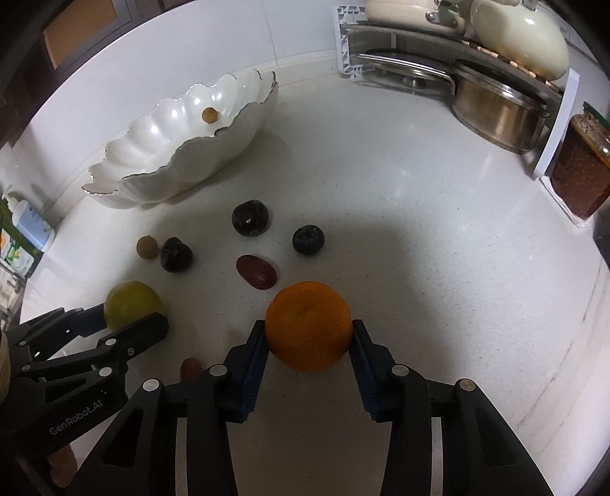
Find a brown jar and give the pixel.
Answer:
(579, 168)

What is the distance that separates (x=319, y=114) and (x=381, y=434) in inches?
13.79

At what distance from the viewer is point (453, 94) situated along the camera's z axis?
0.23m

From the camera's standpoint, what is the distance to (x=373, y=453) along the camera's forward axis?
0.314 ft

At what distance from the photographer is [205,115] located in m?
0.29

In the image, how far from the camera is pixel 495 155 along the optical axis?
209mm

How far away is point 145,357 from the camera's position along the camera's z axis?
0.14 m

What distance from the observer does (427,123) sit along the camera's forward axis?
24.9 cm

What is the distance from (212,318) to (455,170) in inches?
10.22

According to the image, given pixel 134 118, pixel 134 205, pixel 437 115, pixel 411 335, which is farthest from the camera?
pixel 134 118

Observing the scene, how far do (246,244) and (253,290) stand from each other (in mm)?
40

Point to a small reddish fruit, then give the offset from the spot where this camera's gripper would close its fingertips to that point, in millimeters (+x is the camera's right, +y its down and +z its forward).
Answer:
(190,368), offset (-75, 29, -7)

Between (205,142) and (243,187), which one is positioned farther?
(243,187)

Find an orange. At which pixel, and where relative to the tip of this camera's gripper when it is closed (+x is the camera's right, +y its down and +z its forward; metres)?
(308, 324), offset (-0.001, -0.010, -0.030)

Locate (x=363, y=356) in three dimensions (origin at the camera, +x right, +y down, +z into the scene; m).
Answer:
(0.022, 0.037, 0.086)

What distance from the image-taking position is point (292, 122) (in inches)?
10.79

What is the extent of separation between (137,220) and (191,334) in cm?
17.4

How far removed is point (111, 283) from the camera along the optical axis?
18.0 centimetres

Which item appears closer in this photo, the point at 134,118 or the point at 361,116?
the point at 361,116

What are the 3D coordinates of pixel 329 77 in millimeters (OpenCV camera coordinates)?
(43, -389, 382)
